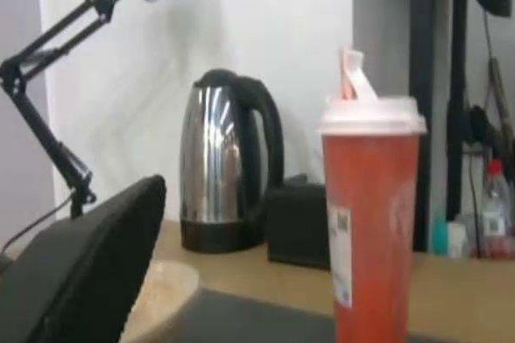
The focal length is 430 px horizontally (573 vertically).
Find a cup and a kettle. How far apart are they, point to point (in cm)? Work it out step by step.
Cup: at (371, 135), depth ≈ 29.4 cm
Kettle: at (222, 192), depth ≈ 73.0 cm
Difference across the image ≈ 19.0 cm
Depth difference = 73.0 - 29.4 = 43.6 cm
Total distance = sqrt(difference across the image^2 + depth difference^2) = sqrt(19.0^2 + 43.6^2) = 47.6 cm
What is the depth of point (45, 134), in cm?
80.7
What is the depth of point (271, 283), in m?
0.616
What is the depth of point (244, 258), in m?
0.719
